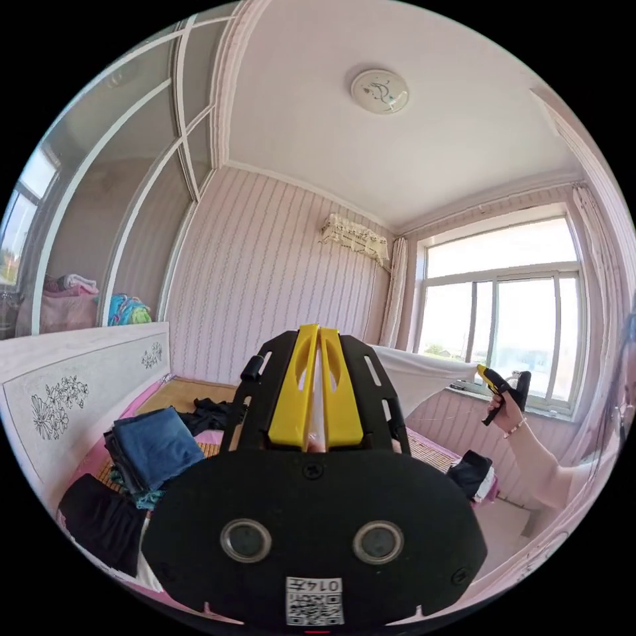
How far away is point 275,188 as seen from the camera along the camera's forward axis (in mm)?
1941

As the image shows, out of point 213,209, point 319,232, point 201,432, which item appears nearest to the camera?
point 201,432

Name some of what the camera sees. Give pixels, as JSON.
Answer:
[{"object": "headboard", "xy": [79, 385]}, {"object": "white shirt", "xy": [417, 378]}]

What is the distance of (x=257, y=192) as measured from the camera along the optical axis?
1.85 metres

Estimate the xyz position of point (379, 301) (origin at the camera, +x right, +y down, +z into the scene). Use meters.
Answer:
(0.841, -0.328, 2.554)

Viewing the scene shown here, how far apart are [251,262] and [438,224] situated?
8.335 ft

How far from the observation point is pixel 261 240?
190.4 centimetres

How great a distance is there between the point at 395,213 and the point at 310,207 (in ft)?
4.15

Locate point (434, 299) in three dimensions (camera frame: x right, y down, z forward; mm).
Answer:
(1511, -341, 2186)

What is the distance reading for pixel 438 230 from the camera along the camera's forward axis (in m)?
2.10

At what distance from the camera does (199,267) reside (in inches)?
65.41

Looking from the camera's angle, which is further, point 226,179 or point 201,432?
point 226,179

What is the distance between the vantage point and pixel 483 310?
155.8 cm

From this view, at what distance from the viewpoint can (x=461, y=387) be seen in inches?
59.91

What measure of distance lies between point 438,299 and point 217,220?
9.276ft

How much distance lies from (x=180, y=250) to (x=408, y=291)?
282.6cm

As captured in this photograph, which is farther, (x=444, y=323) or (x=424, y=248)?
(x=424, y=248)

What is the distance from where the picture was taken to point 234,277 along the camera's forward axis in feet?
5.96
